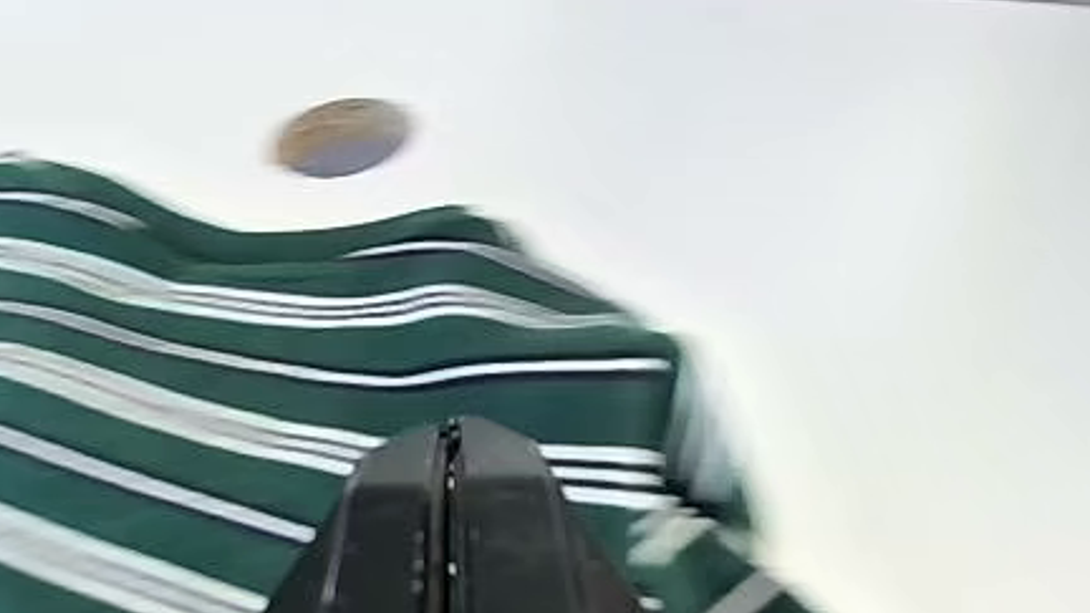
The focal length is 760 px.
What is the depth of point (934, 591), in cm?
15.3
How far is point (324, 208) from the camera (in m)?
0.246
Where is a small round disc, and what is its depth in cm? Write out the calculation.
Position in the image: (339, 140)
Opposite edges: (276, 138), (410, 138)
Size in the image = 410 − 276 = 134 px
True size ≈ 5.0 cm
Depth = focal length × true size ÷ size in the image = 760 × 5.0 ÷ 134 = 28.4 cm
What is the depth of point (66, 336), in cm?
20.6
